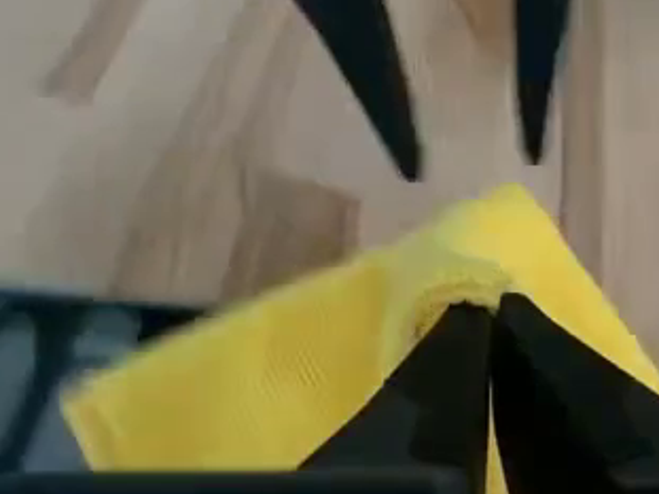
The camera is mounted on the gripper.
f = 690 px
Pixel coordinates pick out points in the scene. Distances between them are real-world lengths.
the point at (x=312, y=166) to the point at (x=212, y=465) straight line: 4.1 inches
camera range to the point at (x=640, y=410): 2.5 inches
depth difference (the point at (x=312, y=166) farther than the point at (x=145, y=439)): 2.6 inches
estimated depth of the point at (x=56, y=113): 8.8 inches
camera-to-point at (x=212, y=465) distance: 6.5 inches
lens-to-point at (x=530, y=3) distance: 5.1 inches
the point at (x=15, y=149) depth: 8.4 inches
